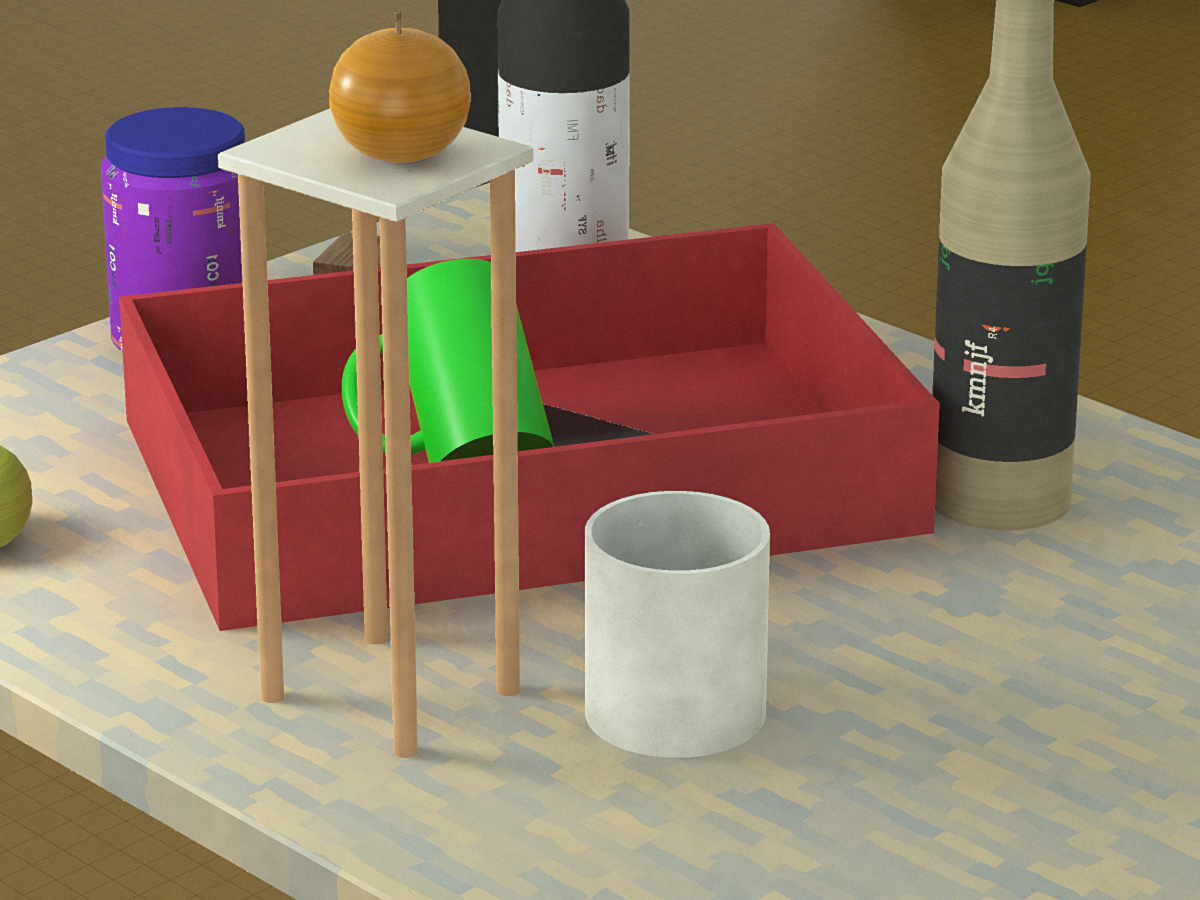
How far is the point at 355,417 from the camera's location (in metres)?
1.984

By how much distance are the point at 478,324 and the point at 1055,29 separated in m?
3.077

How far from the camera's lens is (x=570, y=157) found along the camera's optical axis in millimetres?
2149

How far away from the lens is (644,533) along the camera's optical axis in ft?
5.870

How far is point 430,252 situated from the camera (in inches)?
91.00

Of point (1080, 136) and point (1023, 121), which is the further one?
point (1080, 136)

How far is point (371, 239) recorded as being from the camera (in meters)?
1.759

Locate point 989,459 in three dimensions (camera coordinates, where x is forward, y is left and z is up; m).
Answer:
(1.948, -0.203, -0.005)

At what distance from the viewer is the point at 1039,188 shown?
1885 mm

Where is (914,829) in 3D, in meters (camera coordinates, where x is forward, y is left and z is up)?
(1.691, -0.142, -0.171)

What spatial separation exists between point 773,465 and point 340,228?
7.970 ft

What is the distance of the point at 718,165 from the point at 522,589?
2.618 metres

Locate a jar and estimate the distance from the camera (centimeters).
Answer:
(169,204), 210.3 centimeters

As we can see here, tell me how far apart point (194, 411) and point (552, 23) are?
29.8 centimetres

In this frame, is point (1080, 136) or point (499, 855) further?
point (1080, 136)

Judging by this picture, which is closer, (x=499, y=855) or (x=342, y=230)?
(x=499, y=855)

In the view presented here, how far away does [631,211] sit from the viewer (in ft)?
14.265

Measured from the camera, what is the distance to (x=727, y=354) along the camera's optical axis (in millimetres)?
2163
